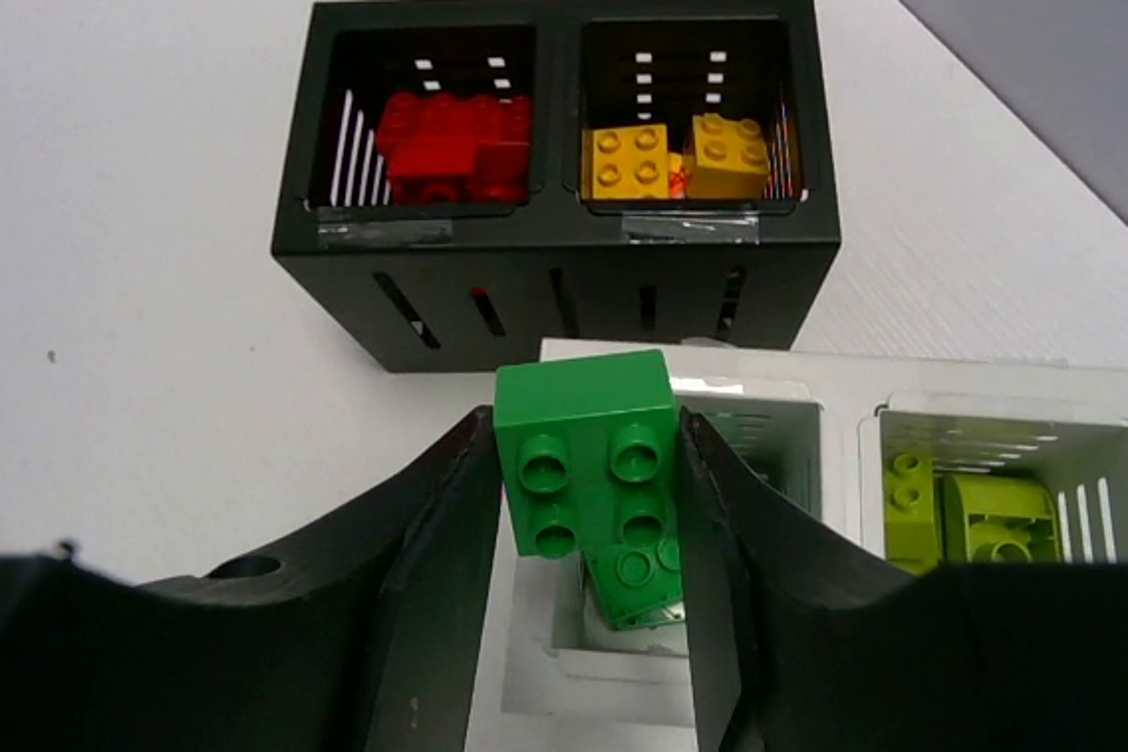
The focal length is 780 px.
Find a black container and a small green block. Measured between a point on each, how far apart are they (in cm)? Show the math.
Black container: at (439, 286), depth ~ 28.0 cm
Small green block: at (1001, 518), depth ~ 27.2 cm
Offset across the image ~ 21.5 cm
Depth offset = 28.0 - 27.2 = 0.8 cm
Straight-line distance = sqrt(offset across the image**2 + depth offset**2) = sqrt(21.5**2 + 0.8**2) = 21.5 cm
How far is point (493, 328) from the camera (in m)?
0.32
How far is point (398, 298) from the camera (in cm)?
29.4
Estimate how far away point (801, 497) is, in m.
0.25
